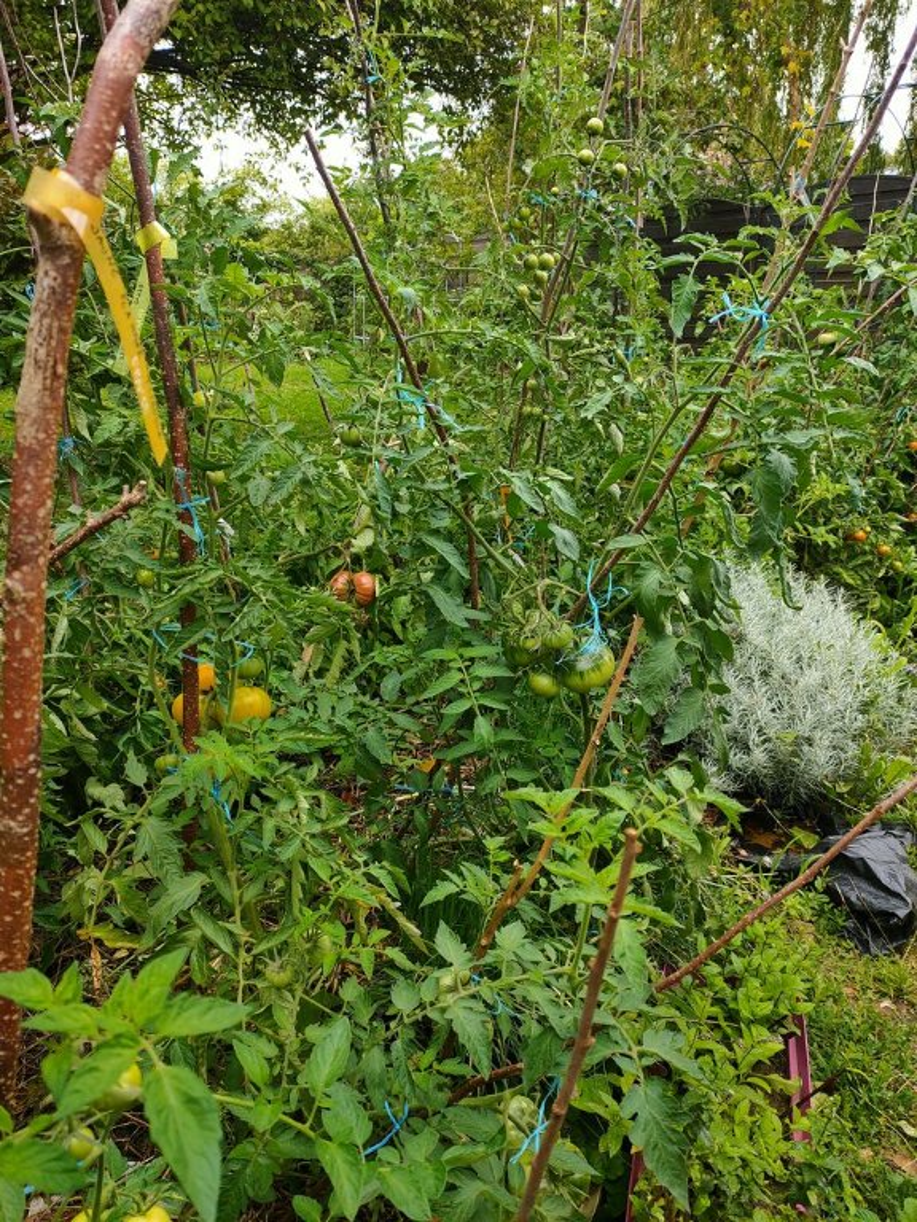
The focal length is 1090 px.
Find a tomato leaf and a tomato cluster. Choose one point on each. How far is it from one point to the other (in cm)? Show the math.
Tomato leaf: pixel (659, 1133), depth ≈ 109.0 cm
Tomato cluster: pixel (558, 657), depth ≈ 141.4 cm
Difference in the image plane ≈ 46.6 cm
Depth difference = 141.4 - 109.0 = 32.4 cm
Distance = √(difference in the image plane² + depth difference²) = √(46.6² + 32.4²) = 56.8 cm
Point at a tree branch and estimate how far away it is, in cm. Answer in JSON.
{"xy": [401, 347], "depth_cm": 138.6}
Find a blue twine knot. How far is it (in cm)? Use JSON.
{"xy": [597, 613], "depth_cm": 145.4}
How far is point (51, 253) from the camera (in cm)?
77.2
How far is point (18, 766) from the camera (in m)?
0.84
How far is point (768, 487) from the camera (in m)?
1.29
